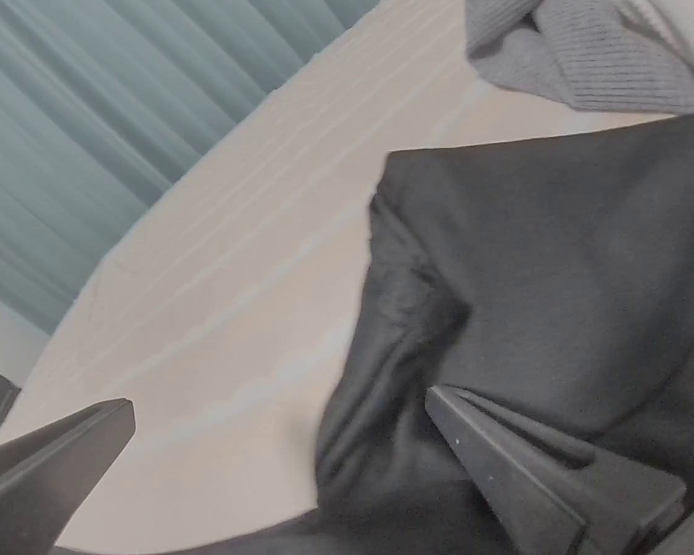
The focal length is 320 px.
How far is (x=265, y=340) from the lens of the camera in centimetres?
16.8

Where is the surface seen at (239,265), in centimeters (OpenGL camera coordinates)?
(-8.5, 0.9, -24.3)

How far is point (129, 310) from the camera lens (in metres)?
0.368

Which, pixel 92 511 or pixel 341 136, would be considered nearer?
pixel 92 511

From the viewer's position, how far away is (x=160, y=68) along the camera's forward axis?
0.910 m

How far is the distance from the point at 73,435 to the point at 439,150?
0.605 feet

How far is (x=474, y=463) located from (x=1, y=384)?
2.456 meters

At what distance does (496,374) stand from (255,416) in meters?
0.103

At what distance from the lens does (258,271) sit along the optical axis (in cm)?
22.0

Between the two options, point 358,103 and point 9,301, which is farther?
point 9,301

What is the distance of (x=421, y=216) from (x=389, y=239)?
0.056 ft

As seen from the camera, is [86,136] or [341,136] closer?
[341,136]

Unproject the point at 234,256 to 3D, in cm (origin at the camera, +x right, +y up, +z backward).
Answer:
(-9.6, 1.7, -26.1)

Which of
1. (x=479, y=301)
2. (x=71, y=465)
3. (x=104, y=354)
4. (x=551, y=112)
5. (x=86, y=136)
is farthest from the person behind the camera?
(x=86, y=136)

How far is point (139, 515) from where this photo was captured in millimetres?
130

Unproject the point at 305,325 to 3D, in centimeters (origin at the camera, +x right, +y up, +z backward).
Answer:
(-2.0, -2.4, -15.8)

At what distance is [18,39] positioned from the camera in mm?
620

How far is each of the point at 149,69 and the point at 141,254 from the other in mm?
896

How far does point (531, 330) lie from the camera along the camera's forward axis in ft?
0.291

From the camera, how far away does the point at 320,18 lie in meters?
0.960

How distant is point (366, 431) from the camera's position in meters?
0.099

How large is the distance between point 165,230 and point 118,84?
92.0 cm

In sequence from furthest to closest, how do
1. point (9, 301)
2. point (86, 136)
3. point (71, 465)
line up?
point (9, 301) → point (86, 136) → point (71, 465)
